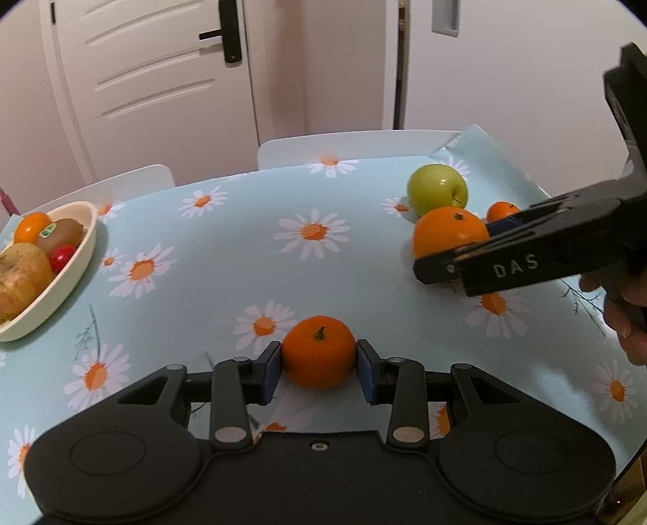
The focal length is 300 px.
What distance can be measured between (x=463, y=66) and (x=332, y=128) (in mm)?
411

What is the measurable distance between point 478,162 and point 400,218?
152 millimetres

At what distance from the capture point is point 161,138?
99.9cm

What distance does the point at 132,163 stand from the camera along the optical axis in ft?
3.387

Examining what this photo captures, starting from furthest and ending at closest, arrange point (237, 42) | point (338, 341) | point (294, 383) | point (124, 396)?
point (237, 42)
point (294, 383)
point (338, 341)
point (124, 396)

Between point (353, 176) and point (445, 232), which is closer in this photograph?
point (445, 232)

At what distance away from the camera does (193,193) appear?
30.9cm

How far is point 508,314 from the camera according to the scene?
0.187 metres

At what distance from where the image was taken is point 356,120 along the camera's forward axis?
0.507m

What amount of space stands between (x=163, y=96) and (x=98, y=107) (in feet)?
0.979

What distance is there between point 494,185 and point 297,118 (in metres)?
0.999

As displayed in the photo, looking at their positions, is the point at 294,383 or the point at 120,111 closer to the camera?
the point at 294,383

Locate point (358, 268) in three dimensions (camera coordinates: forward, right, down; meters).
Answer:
(0.223, 0.028, -0.008)

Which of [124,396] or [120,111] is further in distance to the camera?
[120,111]

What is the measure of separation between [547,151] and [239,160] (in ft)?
3.631

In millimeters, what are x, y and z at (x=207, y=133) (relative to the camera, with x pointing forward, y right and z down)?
(1043, -451, -582)

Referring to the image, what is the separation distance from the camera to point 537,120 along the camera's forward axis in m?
0.416

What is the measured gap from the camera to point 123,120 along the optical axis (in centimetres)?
89.3

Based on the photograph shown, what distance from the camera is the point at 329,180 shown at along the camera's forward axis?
0.313 m

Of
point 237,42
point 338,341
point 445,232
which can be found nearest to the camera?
point 338,341

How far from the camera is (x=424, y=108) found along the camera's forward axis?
380mm

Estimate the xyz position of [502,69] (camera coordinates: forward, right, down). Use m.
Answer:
(0.335, 0.297, -0.344)

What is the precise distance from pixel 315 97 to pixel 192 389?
94.0 cm
